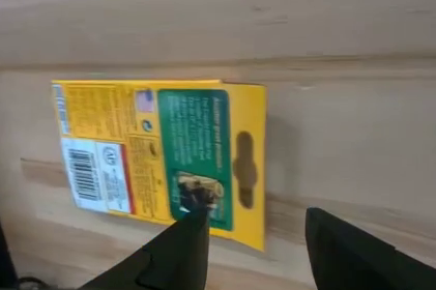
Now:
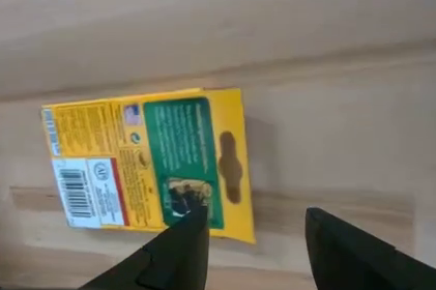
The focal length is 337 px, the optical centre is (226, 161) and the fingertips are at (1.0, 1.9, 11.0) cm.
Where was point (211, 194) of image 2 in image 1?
[222, 194]
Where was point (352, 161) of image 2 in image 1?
[381, 176]
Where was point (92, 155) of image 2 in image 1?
[101, 139]
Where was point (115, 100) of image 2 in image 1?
[128, 83]
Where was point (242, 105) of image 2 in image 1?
[265, 104]
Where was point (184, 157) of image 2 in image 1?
[197, 153]
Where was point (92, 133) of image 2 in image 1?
[102, 115]
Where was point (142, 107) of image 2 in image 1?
[156, 93]
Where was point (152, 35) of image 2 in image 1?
[172, 15]
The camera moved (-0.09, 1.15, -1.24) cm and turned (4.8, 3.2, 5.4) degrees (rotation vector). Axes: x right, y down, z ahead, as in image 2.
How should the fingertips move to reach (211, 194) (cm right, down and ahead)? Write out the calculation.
Match in image 1: (222, 194)
Lens distortion: small
With the camera's turn undone = (222, 194) rotated by (-4.8, -3.2, -5.4) degrees = (208, 224)
Shift in y = 224 - 194 = 30 px
Pixels from centre = 224 - 161 = 63 px
Depth = (focal length × move down - pixels from centre × move ahead) / shift = (337 × 1.15 - 63 × (-1.24)) / 30 = (387.55 - (-78.12)) / 30 = 465.67 / 30 = 15.5 cm
Right of the camera = (x - centre x) × depth / focal length = (211 - 226) × 15.5 / 337 = -0.7 cm
Down from the camera = (y - centre y) × depth / focal length = (194 - 161) × 15.5 / 337 = 1.5 cm
From the fingertips = (right, down, depth) - fingertips = (-0.7, 1.5, 15.5) - (1.0, 1.9, 11.0) = (-1.7, -0.4, 4.5) cm
Between the fingers? no
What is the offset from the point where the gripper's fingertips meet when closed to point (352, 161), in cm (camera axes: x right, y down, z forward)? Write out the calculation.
Match in image 1: (381, 176)
Lens distortion: small
With the camera's turn undone = (381, 176) rotated by (-4.8, -3.2, -5.4) degrees = (362, 190)
Shift in y = 190 - 161 = 29 px
Pixels from centre = 190 - 161 = 29 px
Depth = (focal length × move down - pixels from centre × move ahead) / shift = (337 × 1.15 - 29 × (-1.24)) / 29 = (387.55 - (-35.96)) / 29 = 423.51 / 29 = 14.6 cm
Right of the camera = (x - centre x) × depth / focal length = (352 - 226) × 14.6 / 337 = 5.5 cm
Down from the camera = (y - centre y) × depth / focal length = (161 - 161) × 14.6 / 337 = 0.0 cm
From the fingertips = (right, down, depth) - fingertips = (5.5, 0.0, 14.6) - (1.0, 1.9, 11.0) = (4.5, -1.9, 3.6) cm
Between the fingers? no
